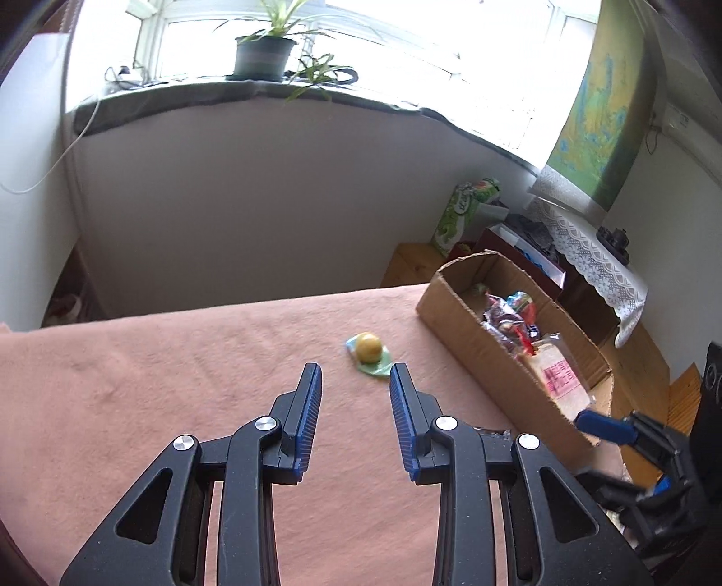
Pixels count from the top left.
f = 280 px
[INFO] the surface at column 564, row 352 distance to camera: 26.6 cm
[INFO] depth reading for the surface at column 159, row 245: 56.0 cm
[INFO] deeper object, the surface at column 389, row 462 vs the surface at column 361, row 154: the surface at column 361, row 154
[INFO] the surface at column 492, row 150 z distance from camera: 77.0 cm
